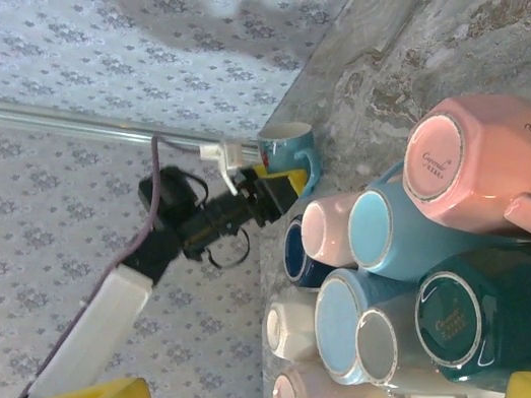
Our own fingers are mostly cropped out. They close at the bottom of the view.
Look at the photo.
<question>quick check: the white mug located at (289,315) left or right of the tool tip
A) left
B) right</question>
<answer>A</answer>
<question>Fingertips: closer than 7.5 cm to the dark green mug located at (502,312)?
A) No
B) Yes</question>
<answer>A</answer>
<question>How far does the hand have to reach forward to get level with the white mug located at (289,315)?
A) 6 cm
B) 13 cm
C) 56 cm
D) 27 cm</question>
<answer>D</answer>
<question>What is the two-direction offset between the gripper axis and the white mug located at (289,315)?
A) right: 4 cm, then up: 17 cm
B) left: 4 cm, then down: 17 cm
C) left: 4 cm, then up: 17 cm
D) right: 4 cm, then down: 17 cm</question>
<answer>B</answer>
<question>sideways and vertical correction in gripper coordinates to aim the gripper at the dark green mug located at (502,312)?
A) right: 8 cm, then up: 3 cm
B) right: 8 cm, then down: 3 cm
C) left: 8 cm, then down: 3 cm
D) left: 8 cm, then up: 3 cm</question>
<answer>B</answer>
